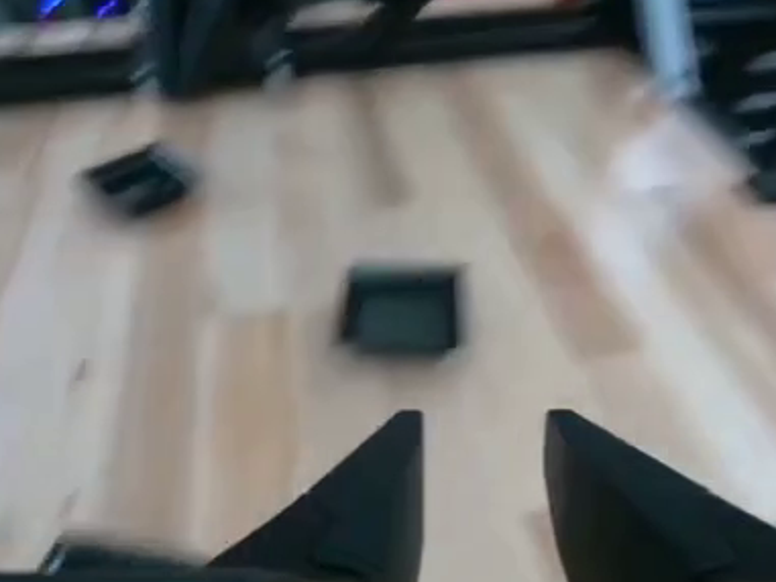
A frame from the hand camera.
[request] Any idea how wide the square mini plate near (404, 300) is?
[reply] 2.3 inches.
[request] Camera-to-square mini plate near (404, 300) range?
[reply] 13.8 inches.
